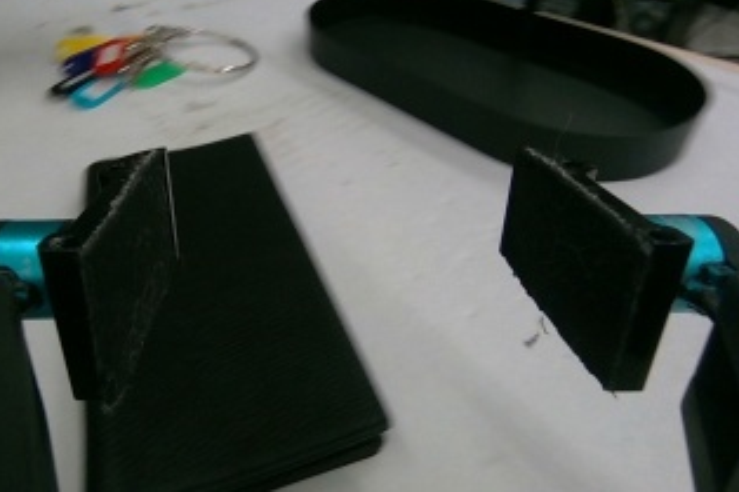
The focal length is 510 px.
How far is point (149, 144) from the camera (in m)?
0.321
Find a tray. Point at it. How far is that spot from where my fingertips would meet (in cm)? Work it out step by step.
Where the fingertips would meet: pixel (339, 238), depth ≈ 11.2 cm
Tray: pixel (518, 78), depth ≈ 37.9 cm
Ahead = object depth - fingertip depth = 37.9 - 11.2 = 26.7 cm
Right of the fingertips ≈ 15.5 cm
Down from the fingertips ≈ -10.3 cm
Distance = sqrt(ahead^2 + right^2 + down^2) = sqrt(26.7^2 + 15.5^2 + (-10.3)^2) = 32.5 cm
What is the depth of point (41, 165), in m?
0.306
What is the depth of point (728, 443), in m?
0.062
